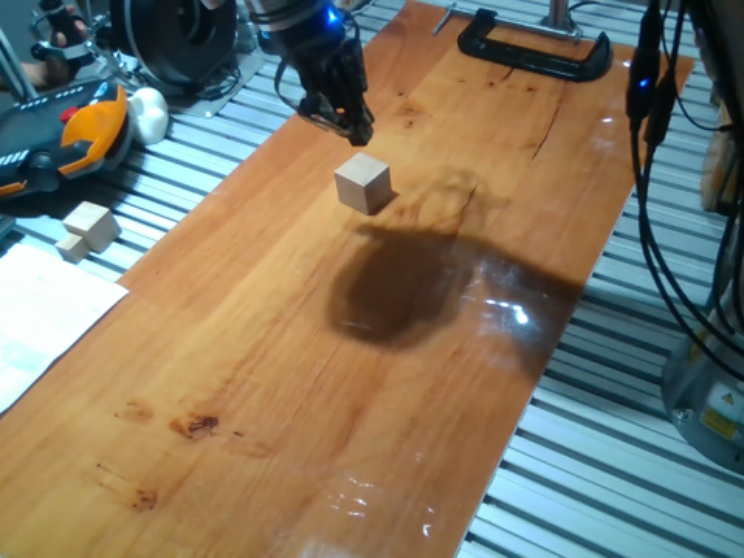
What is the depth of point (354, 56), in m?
0.821
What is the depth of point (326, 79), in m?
0.768
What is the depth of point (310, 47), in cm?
72.7
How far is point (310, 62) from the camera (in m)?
0.739
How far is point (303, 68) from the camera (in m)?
0.746
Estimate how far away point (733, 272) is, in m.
0.701
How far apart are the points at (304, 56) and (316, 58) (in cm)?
1.3
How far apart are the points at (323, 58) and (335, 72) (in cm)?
3.2
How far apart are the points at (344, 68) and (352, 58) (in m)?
0.040
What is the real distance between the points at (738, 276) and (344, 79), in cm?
46.7
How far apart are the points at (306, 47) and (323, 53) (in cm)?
1.9
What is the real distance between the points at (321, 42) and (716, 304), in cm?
47.9
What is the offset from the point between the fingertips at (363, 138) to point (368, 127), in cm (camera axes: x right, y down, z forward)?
0.6, -1.1, -0.7
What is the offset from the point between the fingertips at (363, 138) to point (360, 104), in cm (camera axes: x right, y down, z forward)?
0.0, -3.4, -3.1
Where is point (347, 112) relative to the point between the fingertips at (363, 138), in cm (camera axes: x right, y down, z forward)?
-1.1, -2.0, -5.2
